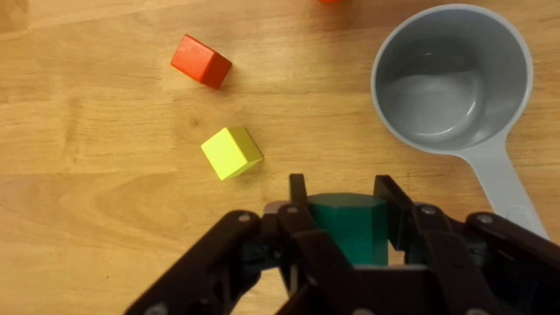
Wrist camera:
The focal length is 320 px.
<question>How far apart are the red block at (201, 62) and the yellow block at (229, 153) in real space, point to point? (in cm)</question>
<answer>I get 7.6 centimetres.</answer>
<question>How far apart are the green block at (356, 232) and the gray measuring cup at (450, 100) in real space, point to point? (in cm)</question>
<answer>I get 15.7 centimetres.</answer>
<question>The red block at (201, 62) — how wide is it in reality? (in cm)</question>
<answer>Around 2.8 centimetres, I'd say.</answer>
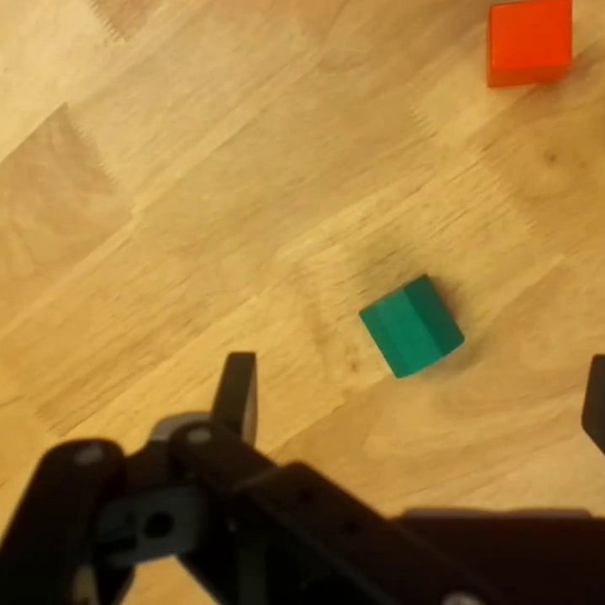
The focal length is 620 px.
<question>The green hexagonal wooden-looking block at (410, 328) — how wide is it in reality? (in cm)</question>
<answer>Around 3.8 centimetres, I'd say.</answer>
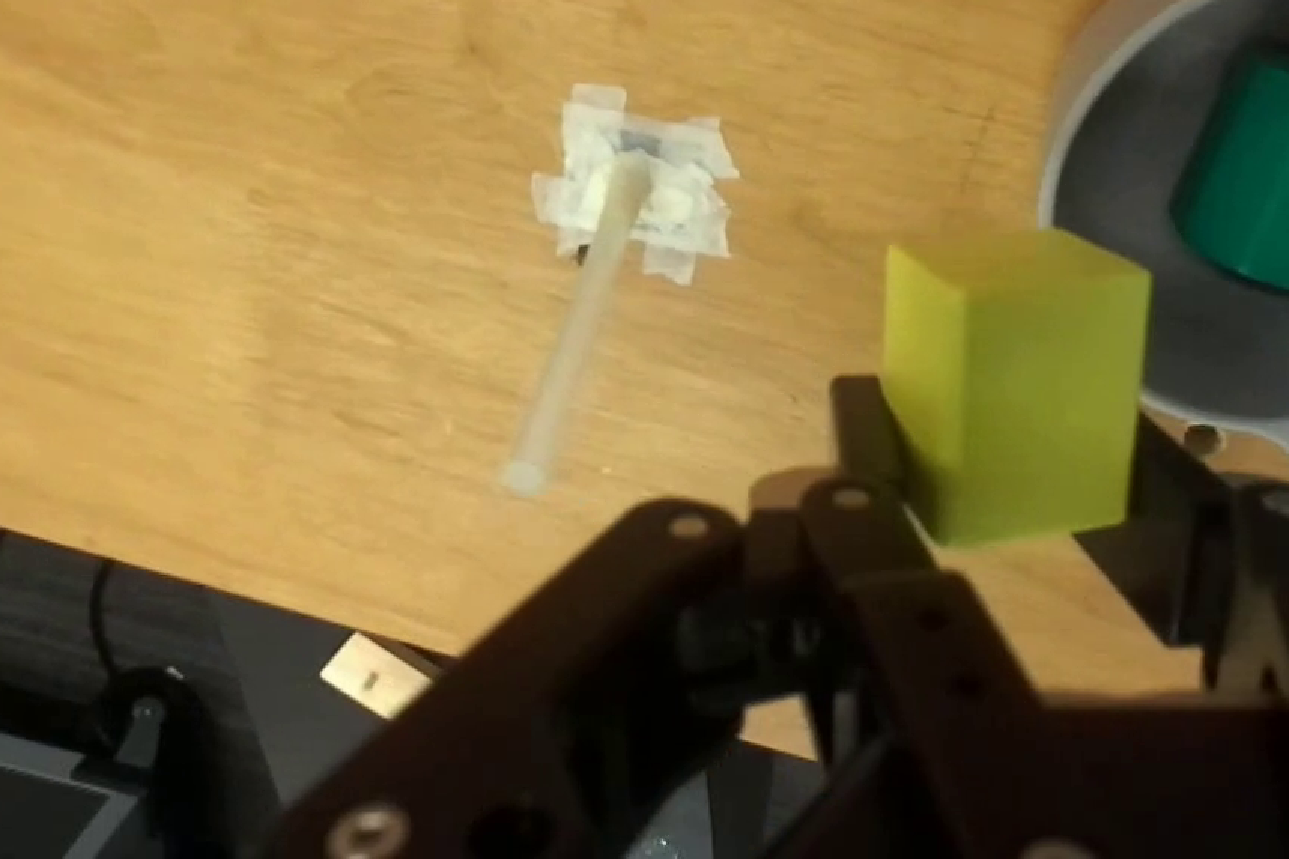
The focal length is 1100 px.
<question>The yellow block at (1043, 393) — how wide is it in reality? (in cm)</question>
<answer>Around 3.2 centimetres, I'd say.</answer>
